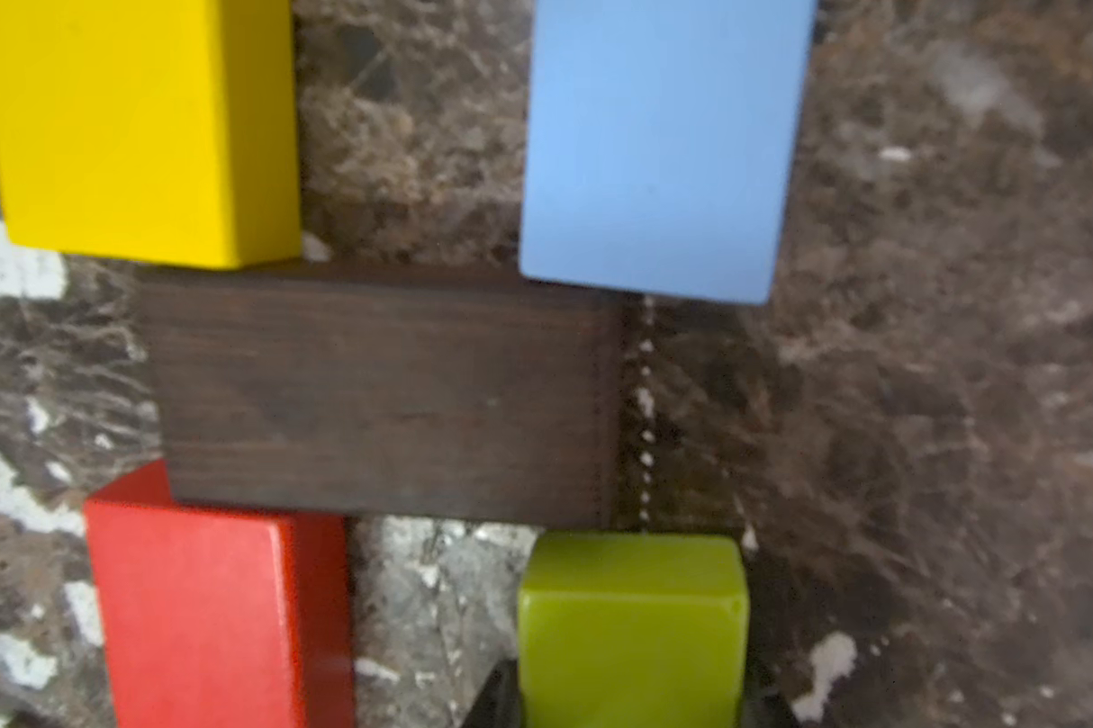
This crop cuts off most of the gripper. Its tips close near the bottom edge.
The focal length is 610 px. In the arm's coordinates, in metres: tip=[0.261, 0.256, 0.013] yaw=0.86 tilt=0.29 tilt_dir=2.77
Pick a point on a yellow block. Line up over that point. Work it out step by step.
Yellow block: at (133, 22)
Going straight down, the gripper lands at: (628, 696)
Gap right in the image ~ -0.053 m
Gap up in the image ~ 0.088 m
Image right, in the arm's axes = (cos(yaw), sin(yaw)) = (cos(0.86), sin(0.86)) = (0.652, 0.758)
Image up, in the arm's axes = (-sin(yaw), cos(yaw)) = (-0.758, 0.652)
Move = gap right * image right + gap up * image up = -0.053 * (0.652, 0.758) + 0.088 * (-0.758, 0.652) = (-0.101, 0.017) m
Target = tip + move = (0.261, 0.256) + (-0.101, 0.017) = (0.160, 0.273) m
Length of the move = sqrt((-0.101)**2 + 0.017**2) = 0.102 m
Already lined up (within 0.02 m)? 0.102 >= 0.02, so no
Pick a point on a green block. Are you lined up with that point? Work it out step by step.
Green block: at (633, 603)
Going straight down, the gripper lands at: (628, 696)
Gap right in the image ~ 0.002 m
Gap up in the image ~ 0.023 m
Image right, in the arm's axes = (cos(yaw), sin(yaw)) = (cos(0.86), sin(0.86)) = (0.652, 0.758)
Image up, in the arm's axes = (-sin(yaw), cos(yaw)) = (-0.758, 0.652)
Move = gap right * image right + gap up * image up = 0.002 * (0.652, 0.758) + 0.023 * (-0.758, 0.652) = (-0.016, 0.017) m
Target = tip + move = (0.261, 0.256) + (-0.016, 0.017) = (0.245, 0.273) m
Length of the move = sqrt((-0.016)**2 + 0.017**2) = 0.023 m
Lined up (within 0.02 m)? 0.023 >= 0.02, so no
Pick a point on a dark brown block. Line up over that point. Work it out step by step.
Dark brown block: at (385, 391)
Going straight down, the gripper lands at: (628, 696)
Gap right in the image ~ -0.028 m
Gap up in the image ~ 0.048 m
Image right, in the arm's axes = (cos(yaw), sin(yaw)) = (cos(0.86), sin(0.86)) = (0.652, 0.758)
Image up, in the arm's axes = (-sin(yaw), cos(yaw)) = (-0.758, 0.652)
Move = gap right * image right + gap up * image up = -0.028 * (0.652, 0.758) + 0.048 * (-0.758, 0.652) = (-0.055, 0.010) m
Target = tip + move = (0.261, 0.256) + (-0.055, 0.010) = (0.206, 0.266) m
Length of the move = sqrt((-0.055)**2 + 0.010**2) = 0.056 m
Already lined up (within 0.02 m)? 0.056 >= 0.02, so no
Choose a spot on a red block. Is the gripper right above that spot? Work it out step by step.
Red block: at (223, 679)
Going straight down, the gripper lands at: (628, 696)
Gap right in the image ~ -0.057 m
Gap up in the image ~ 0.008 m
Image right, in the arm's axes = (cos(yaw), sin(yaw)) = (cos(0.86), sin(0.86)) = (0.652, 0.758)
Image up, in the arm's axes = (-sin(yaw), cos(yaw)) = (-0.758, 0.652)
Move = gap right * image right + gap up * image up = -0.057 * (0.652, 0.758) + 0.008 * (-0.758, 0.652) = (-0.043, -0.038) m
Target = tip + move = (0.261, 0.256) + (-0.043, -0.038) = (0.218, 0.218) m
Length of the move = sqrt((-0.043)**2 + (-0.038)**2) = 0.057 m
Lined up (within 0.02 m)? 0.057 >= 0.02, so no
